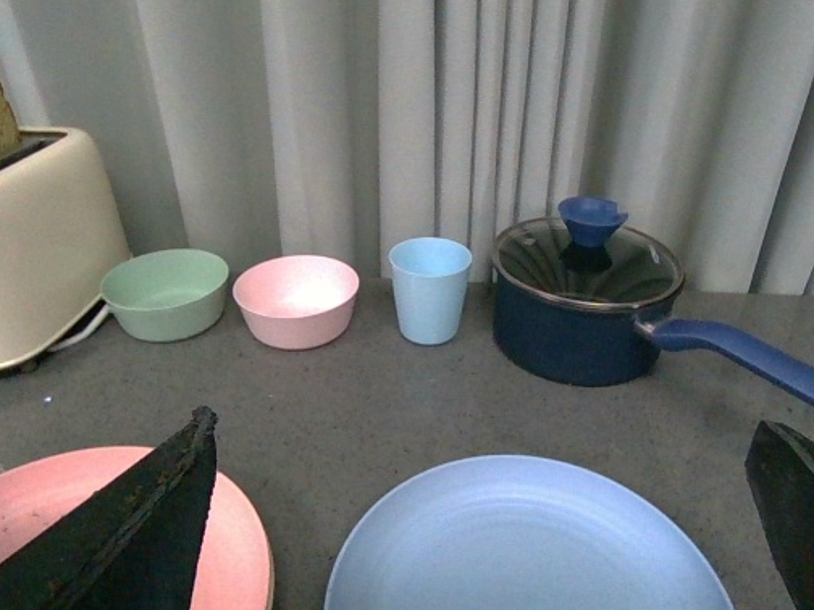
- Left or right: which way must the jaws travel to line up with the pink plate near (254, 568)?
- left
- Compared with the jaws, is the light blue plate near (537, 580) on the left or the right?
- right
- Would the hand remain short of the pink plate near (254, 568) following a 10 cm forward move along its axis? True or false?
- true
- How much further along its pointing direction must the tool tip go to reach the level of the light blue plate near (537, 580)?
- 171 mm
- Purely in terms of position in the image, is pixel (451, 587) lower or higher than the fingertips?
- lower
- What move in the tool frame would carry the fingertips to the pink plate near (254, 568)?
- 104 mm left / 243 mm down / 158 mm forward
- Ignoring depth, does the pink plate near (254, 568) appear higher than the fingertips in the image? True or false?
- false
